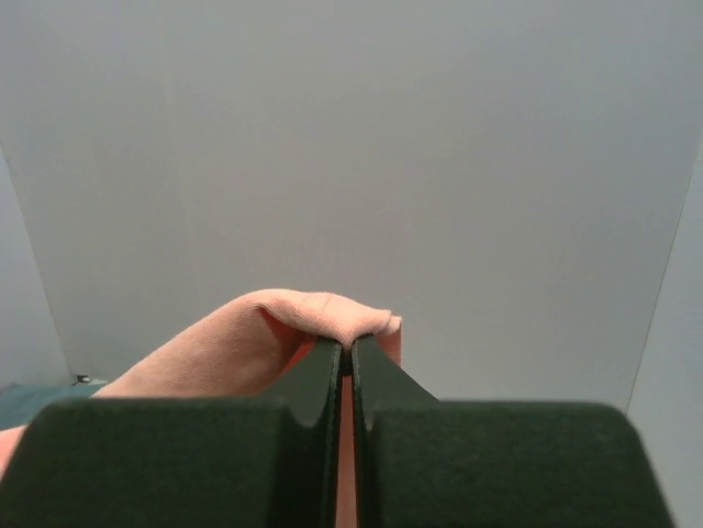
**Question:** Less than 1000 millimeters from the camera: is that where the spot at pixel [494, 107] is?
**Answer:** Yes

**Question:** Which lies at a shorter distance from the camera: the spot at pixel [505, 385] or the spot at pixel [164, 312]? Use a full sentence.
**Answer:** Between the spot at pixel [164, 312] and the spot at pixel [505, 385], the nearer to the camera turns out to be the spot at pixel [505, 385].

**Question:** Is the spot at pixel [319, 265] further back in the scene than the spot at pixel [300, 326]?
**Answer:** Yes

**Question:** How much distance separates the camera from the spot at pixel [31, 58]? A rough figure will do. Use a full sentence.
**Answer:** The camera depth at the spot at pixel [31, 58] is 791 millimeters.

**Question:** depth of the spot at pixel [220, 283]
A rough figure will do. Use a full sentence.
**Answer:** Along the camera's viewing axis, the spot at pixel [220, 283] is 859 millimeters out.

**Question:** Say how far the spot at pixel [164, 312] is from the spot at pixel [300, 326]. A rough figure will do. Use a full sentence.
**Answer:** The 3D distance between the spot at pixel [164, 312] and the spot at pixel [300, 326] comes to 899 millimeters.

